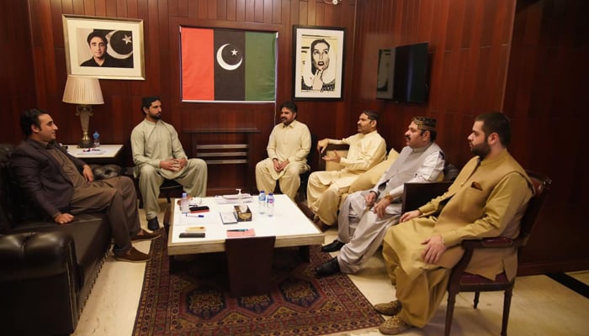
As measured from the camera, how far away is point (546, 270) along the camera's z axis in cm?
321

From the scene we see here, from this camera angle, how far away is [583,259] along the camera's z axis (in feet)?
10.9

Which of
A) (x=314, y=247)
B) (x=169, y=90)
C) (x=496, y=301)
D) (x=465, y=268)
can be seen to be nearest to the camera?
(x=465, y=268)

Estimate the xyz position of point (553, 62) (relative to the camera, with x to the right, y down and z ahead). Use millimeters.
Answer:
(1781, -727, 2914)

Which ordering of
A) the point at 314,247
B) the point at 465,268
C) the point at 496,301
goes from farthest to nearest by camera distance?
the point at 314,247 > the point at 496,301 > the point at 465,268

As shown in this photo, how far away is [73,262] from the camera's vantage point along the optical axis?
2230 millimetres

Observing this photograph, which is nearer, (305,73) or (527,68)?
(527,68)

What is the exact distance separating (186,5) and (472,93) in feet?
10.5

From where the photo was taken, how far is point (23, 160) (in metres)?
2.80

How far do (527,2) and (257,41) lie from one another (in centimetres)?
301

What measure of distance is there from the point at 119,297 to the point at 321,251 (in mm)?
1594

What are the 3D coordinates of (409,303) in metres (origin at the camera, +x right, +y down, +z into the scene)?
(0.65, 0.76, 2.38)

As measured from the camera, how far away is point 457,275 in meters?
2.27

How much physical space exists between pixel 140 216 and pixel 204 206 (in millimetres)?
1477

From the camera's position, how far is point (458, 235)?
2.23 m

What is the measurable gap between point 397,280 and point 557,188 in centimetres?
156

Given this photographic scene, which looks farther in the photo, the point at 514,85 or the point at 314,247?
the point at 314,247

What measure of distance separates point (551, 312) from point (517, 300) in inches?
8.1

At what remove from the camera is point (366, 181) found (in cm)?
378

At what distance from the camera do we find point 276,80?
5.14 meters

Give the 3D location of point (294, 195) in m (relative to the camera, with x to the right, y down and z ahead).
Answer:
(0.00, 0.30, 4.62)

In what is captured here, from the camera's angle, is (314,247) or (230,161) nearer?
(314,247)

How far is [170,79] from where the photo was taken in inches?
189
